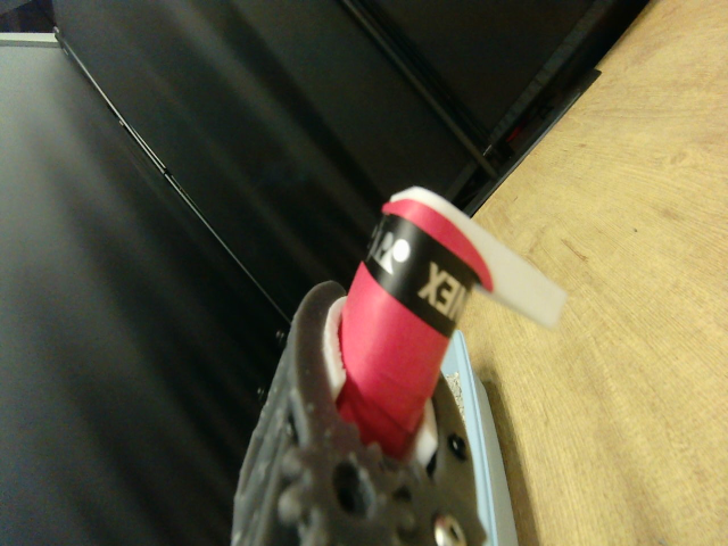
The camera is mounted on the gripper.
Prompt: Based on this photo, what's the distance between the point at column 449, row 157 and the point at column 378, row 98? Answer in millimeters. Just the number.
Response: 180

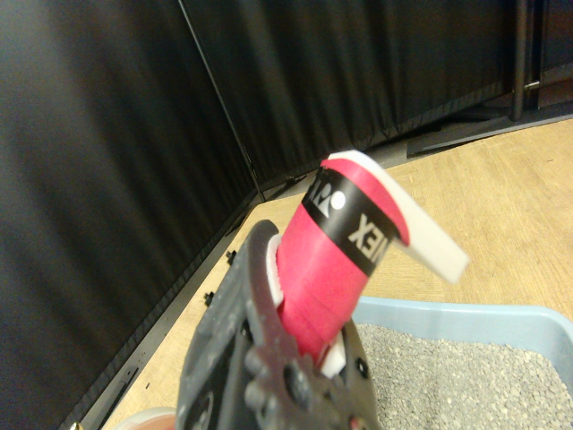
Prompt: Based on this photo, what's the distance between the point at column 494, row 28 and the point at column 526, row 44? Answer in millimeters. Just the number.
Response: 59

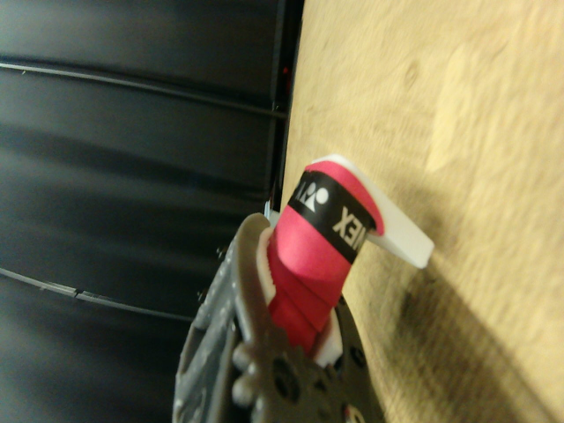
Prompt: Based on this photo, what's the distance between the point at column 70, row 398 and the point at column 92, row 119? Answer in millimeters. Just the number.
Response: 698

